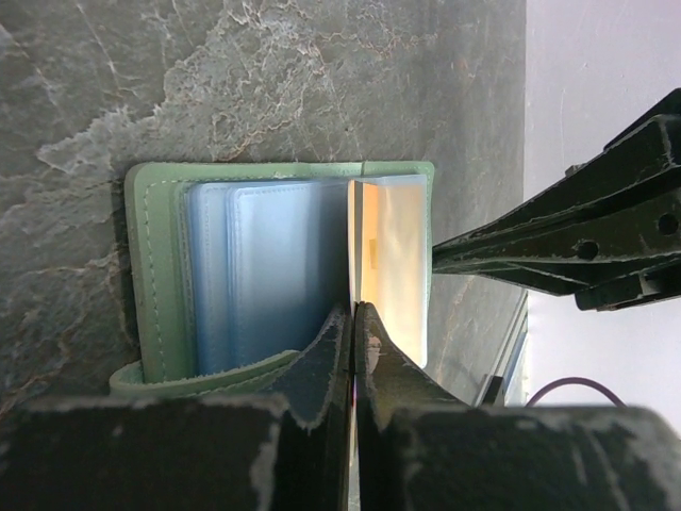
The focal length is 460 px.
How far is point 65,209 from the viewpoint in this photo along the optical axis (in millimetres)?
84

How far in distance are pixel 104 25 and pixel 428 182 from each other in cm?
17.6

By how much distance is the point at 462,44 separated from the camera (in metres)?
0.285

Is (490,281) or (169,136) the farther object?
(490,281)

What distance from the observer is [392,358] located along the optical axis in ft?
0.317

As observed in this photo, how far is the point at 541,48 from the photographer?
1.681ft

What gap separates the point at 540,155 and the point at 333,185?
47.9 cm

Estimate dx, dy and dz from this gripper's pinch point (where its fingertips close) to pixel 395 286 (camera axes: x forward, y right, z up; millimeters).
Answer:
(57, 20, 5)

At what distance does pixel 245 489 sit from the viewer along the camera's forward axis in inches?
1.19

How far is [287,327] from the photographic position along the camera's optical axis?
0.137 metres

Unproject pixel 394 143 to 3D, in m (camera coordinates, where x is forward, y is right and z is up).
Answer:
(0.206, 0.024, 0.050)

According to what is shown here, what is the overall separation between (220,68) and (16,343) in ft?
0.243

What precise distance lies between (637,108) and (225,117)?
526 mm

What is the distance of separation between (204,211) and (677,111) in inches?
6.66

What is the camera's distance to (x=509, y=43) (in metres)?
0.412

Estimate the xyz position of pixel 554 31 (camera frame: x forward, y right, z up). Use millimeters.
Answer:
(500, 239, 249)

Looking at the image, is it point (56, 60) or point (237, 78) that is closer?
point (56, 60)

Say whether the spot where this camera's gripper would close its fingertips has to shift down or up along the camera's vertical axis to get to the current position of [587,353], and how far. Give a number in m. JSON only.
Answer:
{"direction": "down", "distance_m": 0.115}

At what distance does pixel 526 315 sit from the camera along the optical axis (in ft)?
2.044

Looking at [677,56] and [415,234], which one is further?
[677,56]

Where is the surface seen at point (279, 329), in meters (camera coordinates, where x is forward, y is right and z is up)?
(0.134, -0.018, -0.021)

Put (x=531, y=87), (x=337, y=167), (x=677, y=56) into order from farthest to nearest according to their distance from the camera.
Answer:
1. (x=531, y=87)
2. (x=677, y=56)
3. (x=337, y=167)

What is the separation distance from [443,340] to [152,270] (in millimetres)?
226

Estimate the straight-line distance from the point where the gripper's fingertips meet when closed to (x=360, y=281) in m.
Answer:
0.026

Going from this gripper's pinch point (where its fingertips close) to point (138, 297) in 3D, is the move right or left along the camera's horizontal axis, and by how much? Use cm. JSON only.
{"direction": "left", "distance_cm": 4.6}

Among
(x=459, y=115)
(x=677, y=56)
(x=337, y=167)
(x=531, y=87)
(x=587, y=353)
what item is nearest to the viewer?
(x=337, y=167)

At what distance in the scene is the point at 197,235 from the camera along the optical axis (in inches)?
4.21
